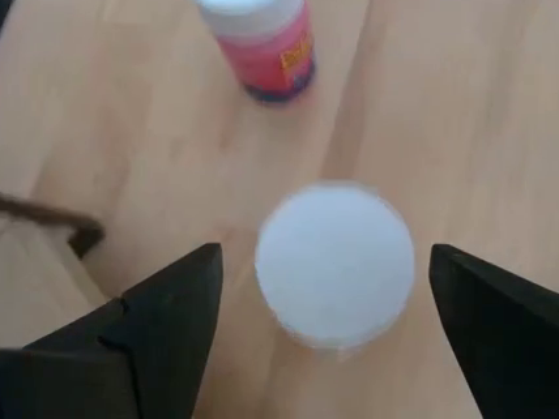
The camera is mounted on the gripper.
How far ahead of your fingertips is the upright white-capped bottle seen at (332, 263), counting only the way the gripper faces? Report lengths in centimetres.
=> 0.8 cm.
